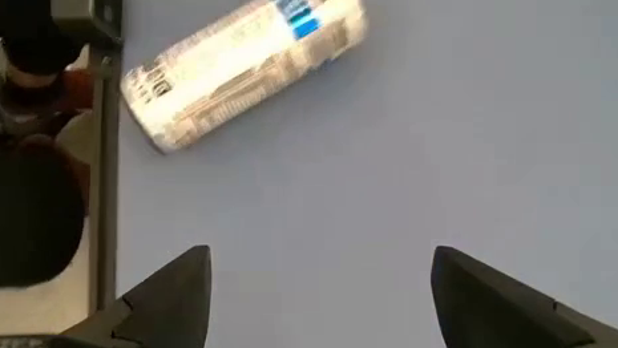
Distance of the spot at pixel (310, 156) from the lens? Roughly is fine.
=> 30 cm.
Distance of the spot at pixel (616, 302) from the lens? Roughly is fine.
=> 30 cm.
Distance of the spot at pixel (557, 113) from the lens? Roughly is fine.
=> 31 cm.
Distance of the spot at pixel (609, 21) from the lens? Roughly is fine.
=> 32 cm.
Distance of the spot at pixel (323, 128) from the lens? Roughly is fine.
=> 30 cm.
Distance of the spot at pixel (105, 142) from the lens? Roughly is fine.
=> 29 cm.
